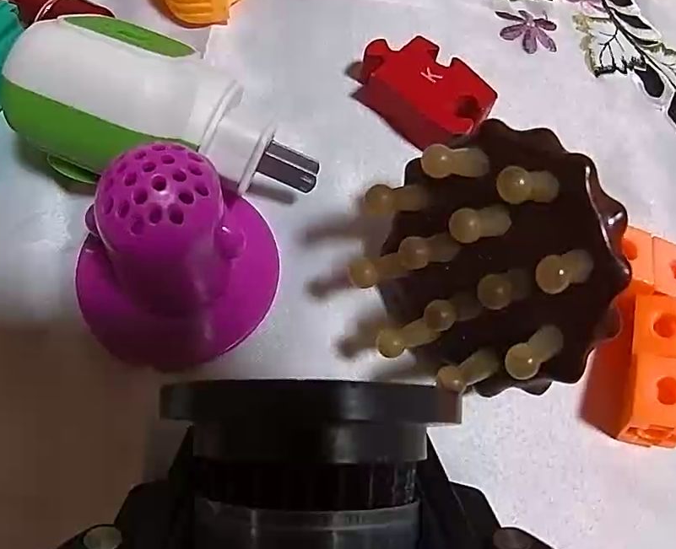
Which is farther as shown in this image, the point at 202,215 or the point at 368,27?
the point at 368,27

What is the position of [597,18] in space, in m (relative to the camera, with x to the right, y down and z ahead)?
(0.132, -0.130, 0.216)

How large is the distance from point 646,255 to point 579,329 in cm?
5.8

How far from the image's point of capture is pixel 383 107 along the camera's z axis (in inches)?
6.63

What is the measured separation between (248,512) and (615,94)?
0.704 feet

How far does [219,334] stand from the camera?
13.2cm

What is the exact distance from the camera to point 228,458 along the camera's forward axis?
3.14 inches

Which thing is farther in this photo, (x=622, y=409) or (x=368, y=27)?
(x=368, y=27)

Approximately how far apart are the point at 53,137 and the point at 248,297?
68 millimetres

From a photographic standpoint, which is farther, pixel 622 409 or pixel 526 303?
pixel 622 409

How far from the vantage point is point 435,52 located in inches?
6.80

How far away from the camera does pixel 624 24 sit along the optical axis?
0.22 metres

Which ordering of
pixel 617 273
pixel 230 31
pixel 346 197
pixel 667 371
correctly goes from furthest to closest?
pixel 230 31
pixel 346 197
pixel 667 371
pixel 617 273

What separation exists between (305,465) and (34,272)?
10.5cm

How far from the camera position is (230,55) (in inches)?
6.96

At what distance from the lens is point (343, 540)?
0.07 m

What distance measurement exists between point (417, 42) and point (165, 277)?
0.12 m

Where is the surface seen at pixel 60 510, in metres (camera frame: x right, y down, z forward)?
(-0.069, 0.059, 0.107)

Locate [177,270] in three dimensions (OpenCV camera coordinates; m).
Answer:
(-0.036, -0.001, 0.112)

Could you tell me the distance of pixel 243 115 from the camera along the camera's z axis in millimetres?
133

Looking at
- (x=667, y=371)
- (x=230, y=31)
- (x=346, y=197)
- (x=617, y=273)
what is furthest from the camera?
(x=230, y=31)

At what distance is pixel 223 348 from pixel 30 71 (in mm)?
89

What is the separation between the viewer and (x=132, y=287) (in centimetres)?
12.2
